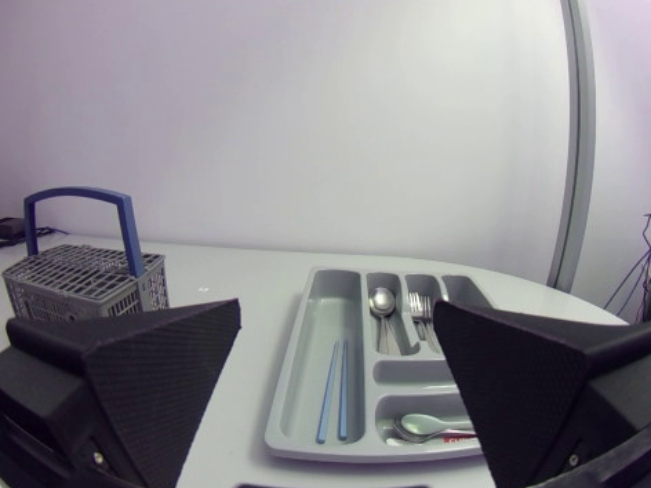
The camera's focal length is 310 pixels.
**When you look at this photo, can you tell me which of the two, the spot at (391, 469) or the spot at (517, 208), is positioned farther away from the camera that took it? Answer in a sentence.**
Of the spot at (391, 469) and the spot at (517, 208), the one farther from the camera is the spot at (517, 208).

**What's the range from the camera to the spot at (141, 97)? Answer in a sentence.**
From the lens, the spot at (141, 97) is about 718 mm away.

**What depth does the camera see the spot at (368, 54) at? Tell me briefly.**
The depth of the spot at (368, 54) is 684 mm.

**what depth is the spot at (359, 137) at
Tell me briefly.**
The depth at the spot at (359, 137) is 745 mm.

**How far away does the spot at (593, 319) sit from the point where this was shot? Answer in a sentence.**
Along the camera's viewing axis, the spot at (593, 319) is 424 mm out.

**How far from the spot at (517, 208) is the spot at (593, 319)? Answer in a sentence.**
A straight line from the spot at (593, 319) to the spot at (517, 208) would be 437 mm long.

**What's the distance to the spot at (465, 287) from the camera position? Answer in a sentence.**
The z-distance from the camera to the spot at (465, 287) is 501 mm.

